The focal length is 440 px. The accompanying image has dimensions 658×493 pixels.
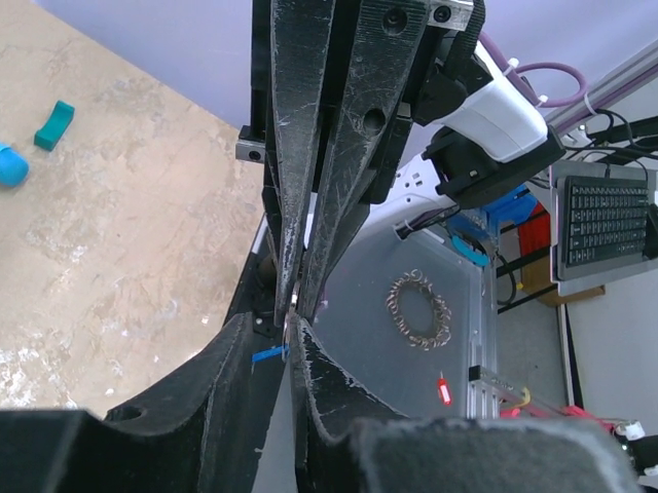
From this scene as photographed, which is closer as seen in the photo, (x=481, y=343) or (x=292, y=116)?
(x=292, y=116)

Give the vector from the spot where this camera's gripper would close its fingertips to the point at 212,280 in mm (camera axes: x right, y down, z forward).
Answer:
(-163, 28, 530)

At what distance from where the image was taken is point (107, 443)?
38 millimetres

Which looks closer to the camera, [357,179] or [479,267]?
[357,179]

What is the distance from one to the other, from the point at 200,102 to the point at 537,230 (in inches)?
89.16

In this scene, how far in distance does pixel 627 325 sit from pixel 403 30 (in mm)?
2885

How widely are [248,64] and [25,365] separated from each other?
57.4 centimetres

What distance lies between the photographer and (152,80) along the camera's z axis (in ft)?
2.541

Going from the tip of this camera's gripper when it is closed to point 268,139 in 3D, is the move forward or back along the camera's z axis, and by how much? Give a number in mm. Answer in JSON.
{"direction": "forward", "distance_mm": 46}

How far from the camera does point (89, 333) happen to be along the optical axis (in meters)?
0.543

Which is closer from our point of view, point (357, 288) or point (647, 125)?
point (357, 288)

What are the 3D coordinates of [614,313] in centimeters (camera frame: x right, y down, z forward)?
(159.8, 38.0, 259.8)

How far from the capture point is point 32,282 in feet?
1.732

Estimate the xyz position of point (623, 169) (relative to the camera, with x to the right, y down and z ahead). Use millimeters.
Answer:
(497, -130, 786)

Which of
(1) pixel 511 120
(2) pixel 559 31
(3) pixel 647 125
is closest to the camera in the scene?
(1) pixel 511 120

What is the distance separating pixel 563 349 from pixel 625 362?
33.8 cm

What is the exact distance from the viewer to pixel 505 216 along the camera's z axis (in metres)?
1.215

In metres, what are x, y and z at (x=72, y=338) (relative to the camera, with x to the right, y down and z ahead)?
(-0.324, 0.116, 0.529)

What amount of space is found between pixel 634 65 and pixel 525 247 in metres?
2.119

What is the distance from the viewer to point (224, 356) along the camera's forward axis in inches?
4.00

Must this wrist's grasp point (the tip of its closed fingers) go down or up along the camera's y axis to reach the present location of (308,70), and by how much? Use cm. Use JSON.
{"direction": "up", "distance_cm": 8.7}

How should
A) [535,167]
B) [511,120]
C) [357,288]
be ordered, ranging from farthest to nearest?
1. [357,288]
2. [535,167]
3. [511,120]

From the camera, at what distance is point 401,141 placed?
0.643 ft

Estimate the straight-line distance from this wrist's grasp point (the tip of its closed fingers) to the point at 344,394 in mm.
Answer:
68

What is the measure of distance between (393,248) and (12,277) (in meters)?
0.678

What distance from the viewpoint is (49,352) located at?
508mm

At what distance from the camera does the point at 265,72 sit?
0.175 metres
